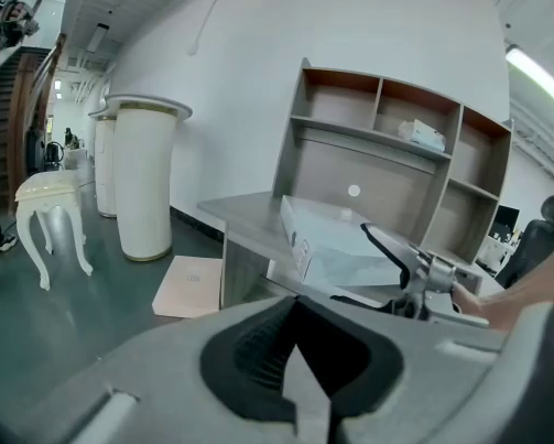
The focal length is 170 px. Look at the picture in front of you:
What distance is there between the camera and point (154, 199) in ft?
2.36

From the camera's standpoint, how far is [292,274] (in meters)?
0.84

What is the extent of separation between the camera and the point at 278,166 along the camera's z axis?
64.4cm

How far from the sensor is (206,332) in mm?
68

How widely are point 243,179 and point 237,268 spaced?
51.1 centimetres

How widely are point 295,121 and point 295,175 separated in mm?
243

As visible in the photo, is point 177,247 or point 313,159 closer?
point 313,159

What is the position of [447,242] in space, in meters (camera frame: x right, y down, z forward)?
(0.729, 0.097, 0.501)

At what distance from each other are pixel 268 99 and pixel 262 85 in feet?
0.32

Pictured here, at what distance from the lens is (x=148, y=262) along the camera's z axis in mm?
761

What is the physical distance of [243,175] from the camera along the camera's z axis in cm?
89.1

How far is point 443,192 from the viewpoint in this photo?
0.40 m

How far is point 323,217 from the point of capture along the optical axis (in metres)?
0.37

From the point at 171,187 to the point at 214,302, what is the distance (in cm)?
105.5

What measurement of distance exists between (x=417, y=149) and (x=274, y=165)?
2.027 feet

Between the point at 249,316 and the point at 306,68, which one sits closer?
the point at 249,316

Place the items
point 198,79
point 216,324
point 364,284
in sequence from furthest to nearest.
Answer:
point 198,79
point 364,284
point 216,324

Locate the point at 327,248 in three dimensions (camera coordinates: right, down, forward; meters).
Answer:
(0.068, 0.036, 0.216)

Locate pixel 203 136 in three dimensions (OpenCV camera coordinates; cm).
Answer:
(-47.9, -54.0, 96.2)

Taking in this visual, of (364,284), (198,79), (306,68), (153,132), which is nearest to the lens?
(364,284)

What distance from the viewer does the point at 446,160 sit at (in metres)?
0.39

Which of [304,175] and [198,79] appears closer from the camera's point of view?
[304,175]

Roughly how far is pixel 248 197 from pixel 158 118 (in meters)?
0.53
